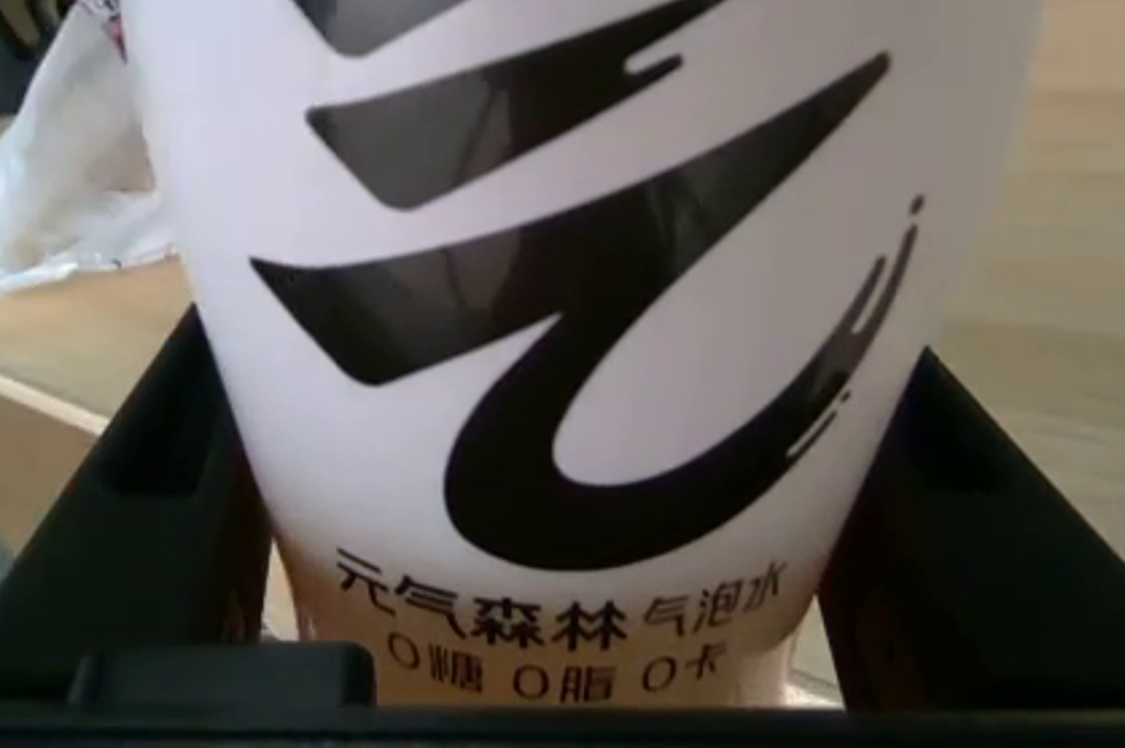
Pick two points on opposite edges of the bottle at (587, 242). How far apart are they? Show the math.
True size ~ 5.9 cm
Endpoints: (181, 242), (964, 242)
Apparent size = 964 - 181 = 783 px
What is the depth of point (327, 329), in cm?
6.4
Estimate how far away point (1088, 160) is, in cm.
32.7
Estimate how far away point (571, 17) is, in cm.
5.0
